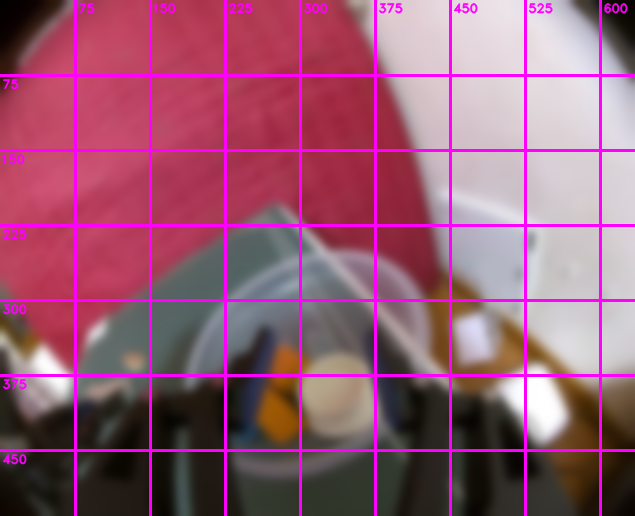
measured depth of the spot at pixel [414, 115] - 630mm
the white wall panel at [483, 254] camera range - 684mm
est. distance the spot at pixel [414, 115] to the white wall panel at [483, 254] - 509mm
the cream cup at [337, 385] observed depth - 154mm
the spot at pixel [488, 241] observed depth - 636mm
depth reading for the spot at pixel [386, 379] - 80mm
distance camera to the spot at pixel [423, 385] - 71mm
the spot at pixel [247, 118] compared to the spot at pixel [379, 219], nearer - The spot at pixel [247, 118]
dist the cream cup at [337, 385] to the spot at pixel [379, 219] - 703mm
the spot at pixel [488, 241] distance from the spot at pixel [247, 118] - 793mm
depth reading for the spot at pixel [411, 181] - 774mm
